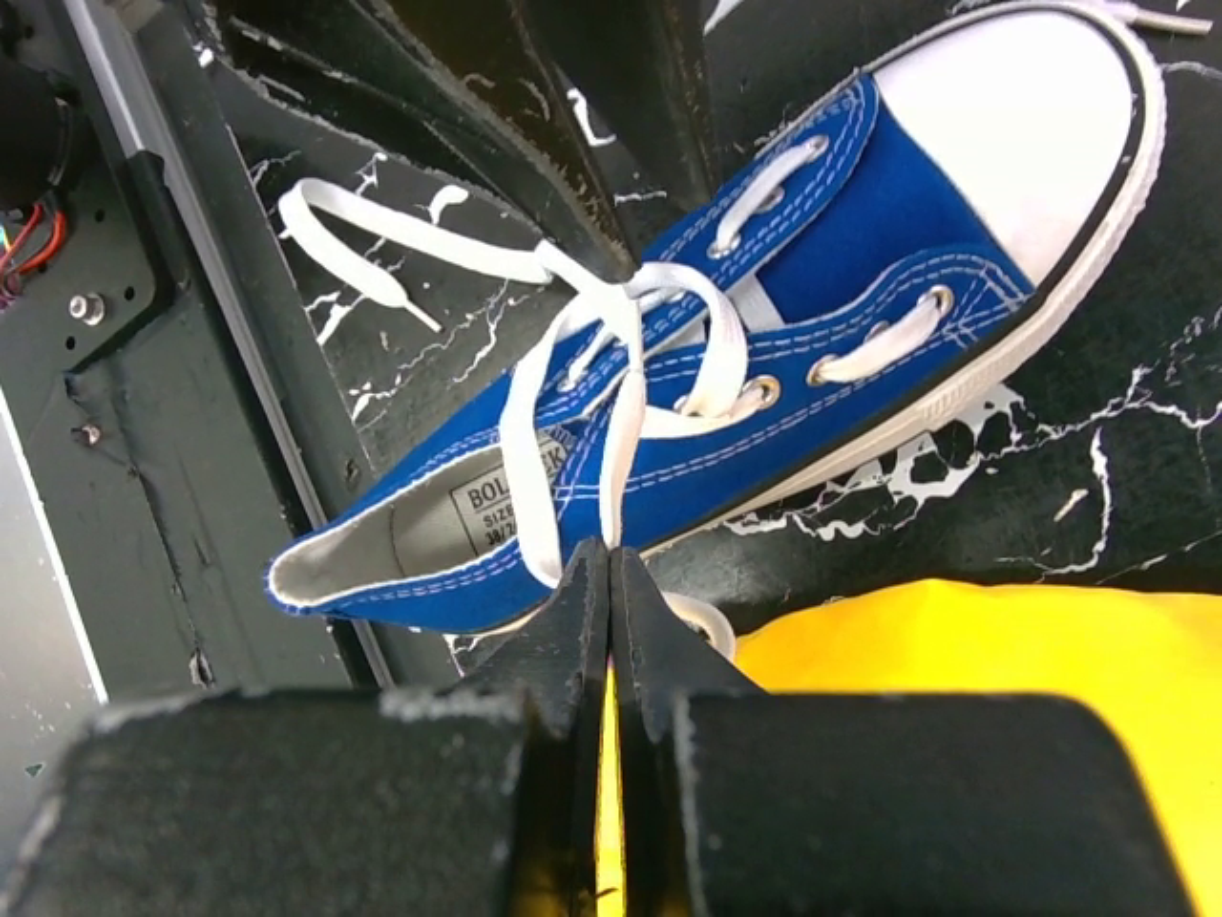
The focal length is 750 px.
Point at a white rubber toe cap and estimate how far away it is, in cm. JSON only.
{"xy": [1016, 100], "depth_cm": 17.5}
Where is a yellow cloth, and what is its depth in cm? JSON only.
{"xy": [1138, 658], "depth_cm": 17.2}
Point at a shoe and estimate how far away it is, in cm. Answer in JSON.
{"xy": [913, 237], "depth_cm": 18.0}
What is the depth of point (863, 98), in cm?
18.5
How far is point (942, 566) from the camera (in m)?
0.22
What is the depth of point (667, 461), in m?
0.18
